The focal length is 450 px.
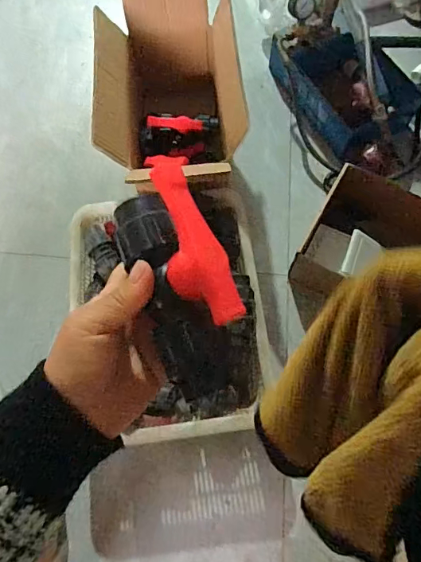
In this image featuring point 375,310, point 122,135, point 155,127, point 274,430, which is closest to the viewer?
point 375,310

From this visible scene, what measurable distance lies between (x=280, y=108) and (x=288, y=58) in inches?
4.70

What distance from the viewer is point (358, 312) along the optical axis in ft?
0.789

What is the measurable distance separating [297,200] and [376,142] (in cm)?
19.4

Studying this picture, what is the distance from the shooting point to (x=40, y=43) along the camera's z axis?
3.622 ft

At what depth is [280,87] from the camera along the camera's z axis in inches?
39.99

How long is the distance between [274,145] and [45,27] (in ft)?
2.366

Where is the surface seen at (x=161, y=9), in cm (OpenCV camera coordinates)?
(-9.9, -54.7, 84.1)

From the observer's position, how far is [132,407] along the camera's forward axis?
303 millimetres

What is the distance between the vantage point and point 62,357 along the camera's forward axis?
275 millimetres

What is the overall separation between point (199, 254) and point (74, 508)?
0.644 m

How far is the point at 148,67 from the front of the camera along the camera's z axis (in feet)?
2.979

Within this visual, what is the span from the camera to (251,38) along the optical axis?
110.6 centimetres

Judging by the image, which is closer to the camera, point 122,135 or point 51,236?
point 122,135

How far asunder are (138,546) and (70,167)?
732mm

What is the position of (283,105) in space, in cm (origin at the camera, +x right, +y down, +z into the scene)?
(17.1, -41.0, 100.6)

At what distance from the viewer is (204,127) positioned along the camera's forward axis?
837 millimetres

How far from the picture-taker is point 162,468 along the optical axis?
2.576 ft

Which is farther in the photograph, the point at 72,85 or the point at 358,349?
the point at 72,85

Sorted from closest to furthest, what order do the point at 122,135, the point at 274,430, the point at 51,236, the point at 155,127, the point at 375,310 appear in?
the point at 375,310 < the point at 274,430 < the point at 122,135 < the point at 155,127 < the point at 51,236

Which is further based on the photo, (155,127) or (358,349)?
(155,127)

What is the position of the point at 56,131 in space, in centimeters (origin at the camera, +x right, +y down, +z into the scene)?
(-36.2, -35.1, 100.7)

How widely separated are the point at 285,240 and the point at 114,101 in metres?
0.418
